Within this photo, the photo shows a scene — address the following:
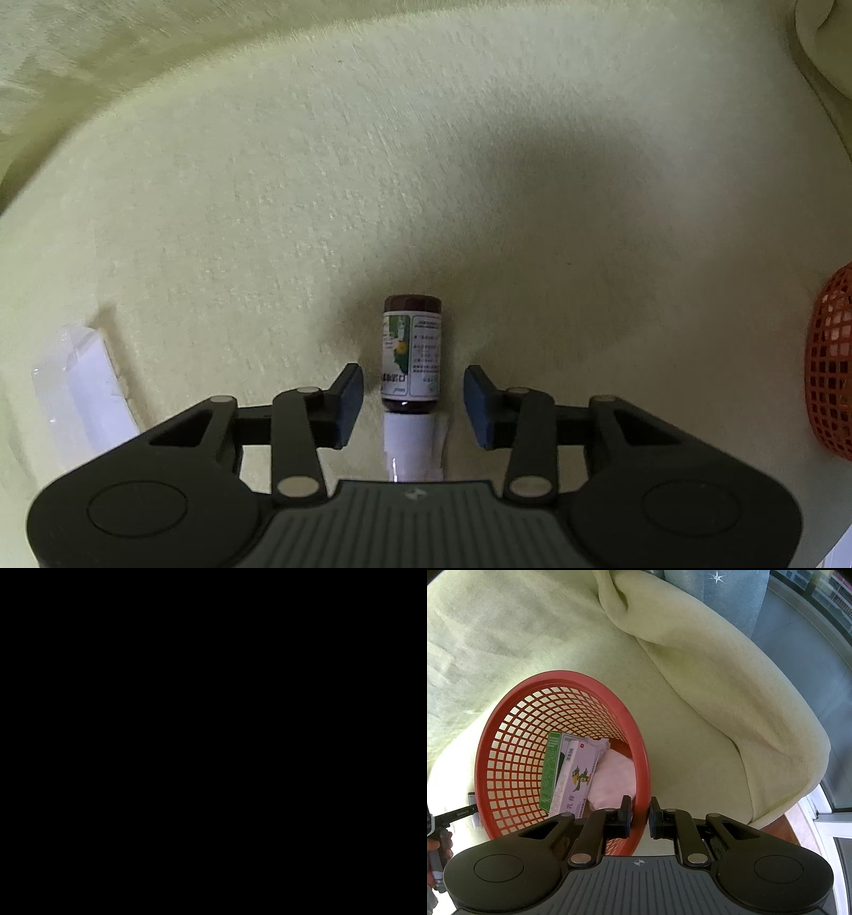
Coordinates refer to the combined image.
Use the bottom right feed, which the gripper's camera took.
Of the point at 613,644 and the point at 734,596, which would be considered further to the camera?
the point at 613,644

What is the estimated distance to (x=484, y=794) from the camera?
0.523ft

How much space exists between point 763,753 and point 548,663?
41.6 cm

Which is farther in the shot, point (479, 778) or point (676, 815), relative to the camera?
point (479, 778)

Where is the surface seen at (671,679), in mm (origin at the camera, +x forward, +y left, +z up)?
(301, -50, 120)

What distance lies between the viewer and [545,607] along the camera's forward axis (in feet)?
0.79

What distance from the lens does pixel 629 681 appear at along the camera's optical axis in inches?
12.64

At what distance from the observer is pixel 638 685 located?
1.046ft

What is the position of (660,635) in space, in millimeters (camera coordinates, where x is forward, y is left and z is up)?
(254, -31, 176)

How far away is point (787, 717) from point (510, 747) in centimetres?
32.3

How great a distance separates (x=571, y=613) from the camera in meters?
0.28

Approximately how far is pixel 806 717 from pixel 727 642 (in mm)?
126

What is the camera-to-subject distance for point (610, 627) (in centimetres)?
33.0

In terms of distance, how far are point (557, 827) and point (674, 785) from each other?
22.9 centimetres

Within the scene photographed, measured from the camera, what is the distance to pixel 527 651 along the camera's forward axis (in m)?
0.30

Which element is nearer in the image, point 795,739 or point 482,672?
point 795,739

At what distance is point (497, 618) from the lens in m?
0.20
